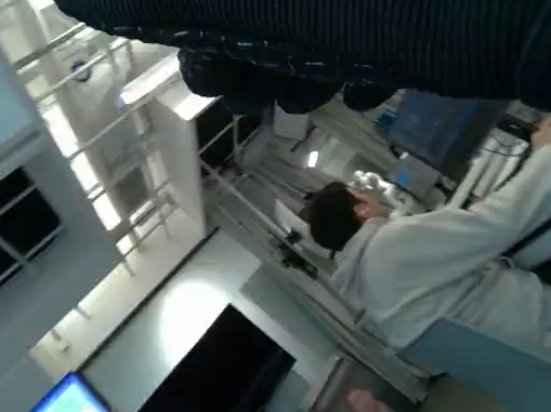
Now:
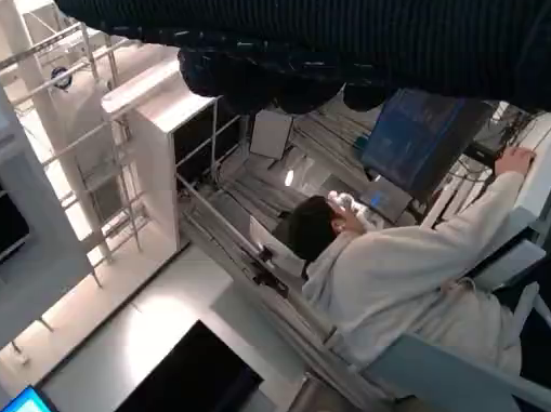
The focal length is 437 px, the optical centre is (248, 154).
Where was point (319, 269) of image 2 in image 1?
[348, 258]
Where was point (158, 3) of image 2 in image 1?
on the gripper
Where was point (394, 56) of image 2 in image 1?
on the gripper
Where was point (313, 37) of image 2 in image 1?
on the gripper
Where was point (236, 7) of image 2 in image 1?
on the gripper
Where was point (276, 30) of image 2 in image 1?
on the gripper
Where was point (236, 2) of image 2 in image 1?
on the gripper
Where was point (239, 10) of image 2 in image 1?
on the gripper
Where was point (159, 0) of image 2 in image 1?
on the gripper
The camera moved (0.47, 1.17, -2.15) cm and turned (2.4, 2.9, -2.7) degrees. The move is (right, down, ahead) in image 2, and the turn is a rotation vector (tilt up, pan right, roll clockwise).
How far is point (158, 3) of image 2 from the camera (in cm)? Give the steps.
Same point in image 1: it moves with the camera, so can't triangulate
Depth ≈ 7.4 cm
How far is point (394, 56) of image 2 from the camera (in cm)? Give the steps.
Same point in image 1: it moves with the camera, so can't triangulate
Depth ≈ 6.1 cm
